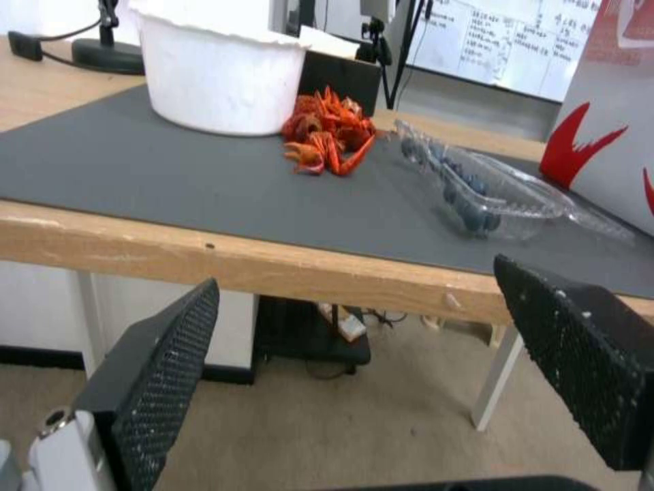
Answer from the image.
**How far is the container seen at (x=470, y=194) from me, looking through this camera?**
30.6 centimetres.

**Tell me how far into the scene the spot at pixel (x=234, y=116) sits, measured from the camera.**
40.4 centimetres.

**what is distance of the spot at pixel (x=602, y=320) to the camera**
7.8 centimetres.

